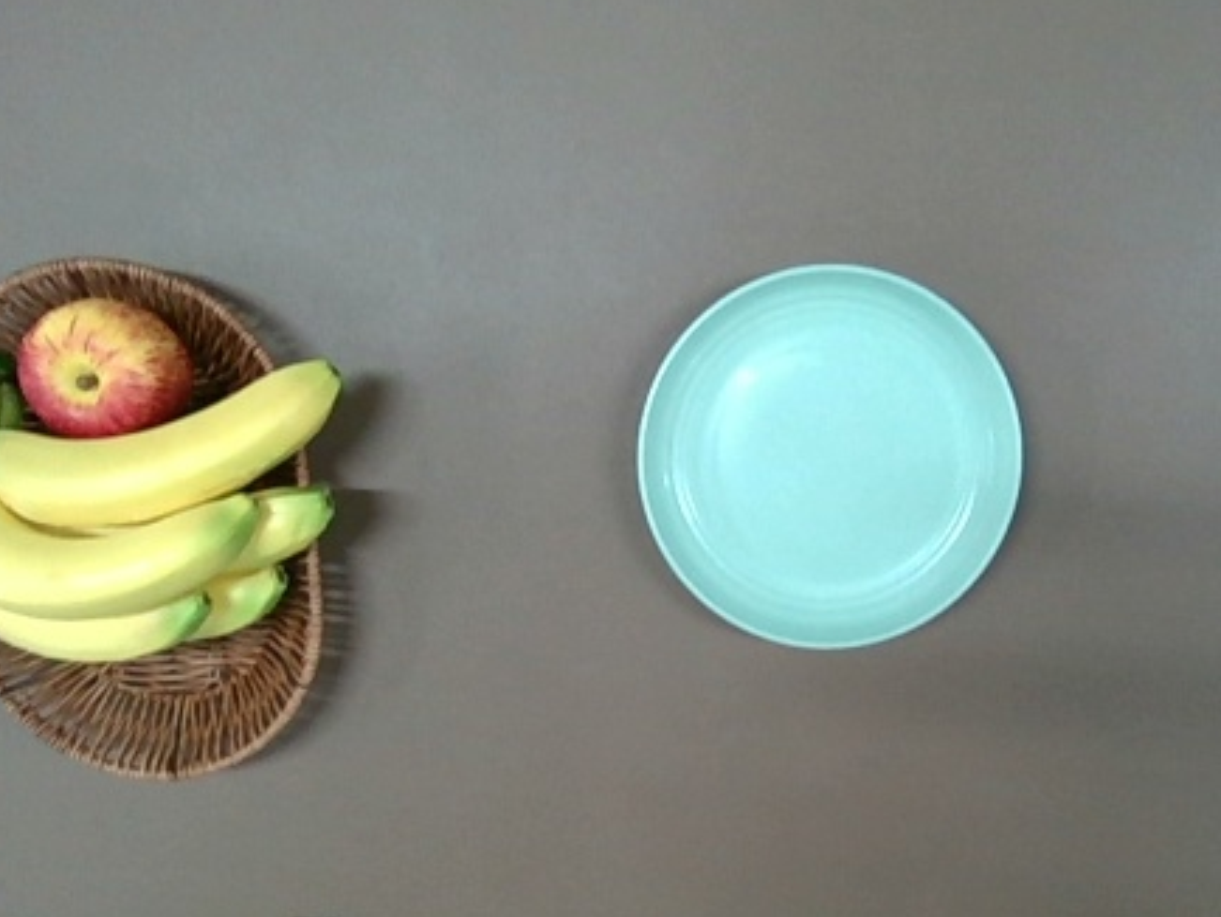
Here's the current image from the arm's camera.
Query: How far is the plate at [828, 434] located from the brown wicker basket at [192, 710]?
A: 0.39 meters B: 0.20 meters
Result: A
Query: how far away is the brown wicker basket from the camera in this shot
A: 0.62 meters B: 0.13 meters C: 0.29 meters
Result: A
Query: Check whether the width of the plate at [828, 434] is under 0.08 meters.
A: No B: Yes
Result: A
